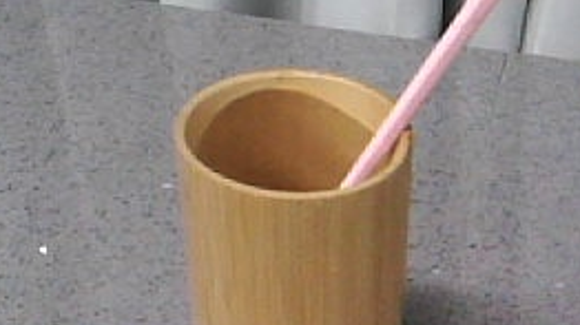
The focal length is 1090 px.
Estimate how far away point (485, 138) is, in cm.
61.5
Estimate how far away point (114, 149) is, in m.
0.580
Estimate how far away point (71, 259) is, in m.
0.506
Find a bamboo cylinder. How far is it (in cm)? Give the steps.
Pixel: (295, 257)
Endpoints: (189, 267), (404, 267)
Size in pixels = 404 - 189 = 215 px
Physical size ≈ 7.4 cm
Distance from the camera = focal length · physical size / size in pixels = 1090 · 7.4 / 215 = 37.5 cm
